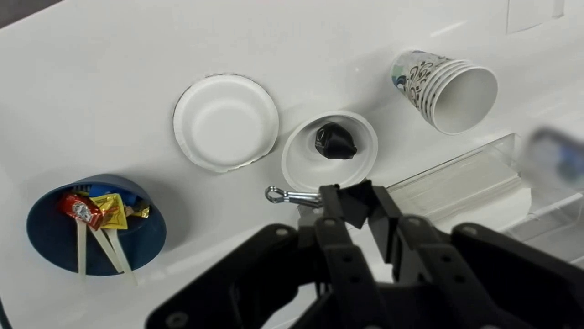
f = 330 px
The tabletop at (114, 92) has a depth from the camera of 44.1 cm.
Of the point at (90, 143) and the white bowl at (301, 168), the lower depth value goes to the point at (90, 143).
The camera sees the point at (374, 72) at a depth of 50.3 cm.
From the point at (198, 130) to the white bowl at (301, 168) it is 17.8 cm.
